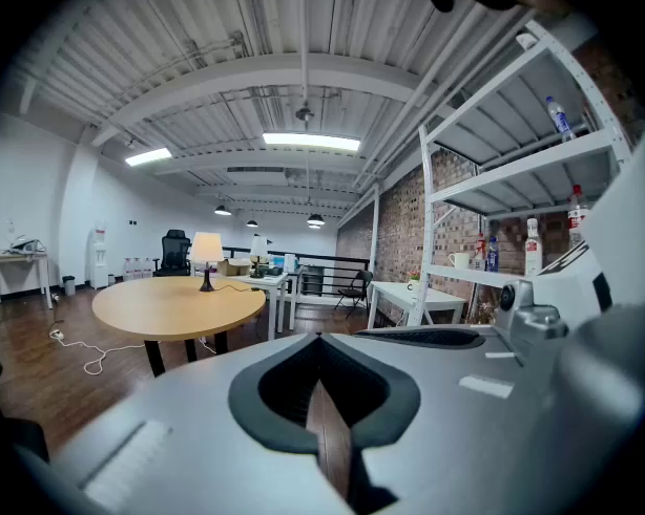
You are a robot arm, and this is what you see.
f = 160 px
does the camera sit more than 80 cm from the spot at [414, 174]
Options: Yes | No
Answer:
Yes
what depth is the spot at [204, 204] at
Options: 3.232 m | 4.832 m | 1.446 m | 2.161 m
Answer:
4.832 m
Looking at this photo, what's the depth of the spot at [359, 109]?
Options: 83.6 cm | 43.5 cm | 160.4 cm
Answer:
160.4 cm
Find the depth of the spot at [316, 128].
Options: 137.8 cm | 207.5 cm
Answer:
207.5 cm
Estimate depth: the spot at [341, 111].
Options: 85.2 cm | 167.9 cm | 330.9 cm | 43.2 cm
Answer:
167.9 cm
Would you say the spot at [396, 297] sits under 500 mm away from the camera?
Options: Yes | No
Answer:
No
